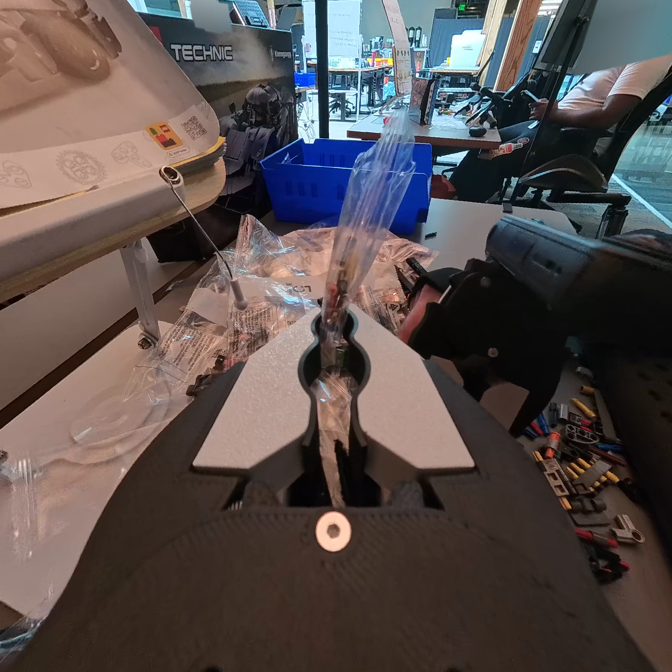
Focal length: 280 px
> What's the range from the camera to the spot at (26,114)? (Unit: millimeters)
139 millimeters
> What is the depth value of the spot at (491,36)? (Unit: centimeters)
452.2 centimeters
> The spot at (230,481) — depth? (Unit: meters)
0.061 meters
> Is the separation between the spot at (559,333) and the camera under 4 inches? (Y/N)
N
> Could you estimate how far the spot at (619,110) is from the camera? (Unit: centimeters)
126.9 centimeters
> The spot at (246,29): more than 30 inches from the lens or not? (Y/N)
N
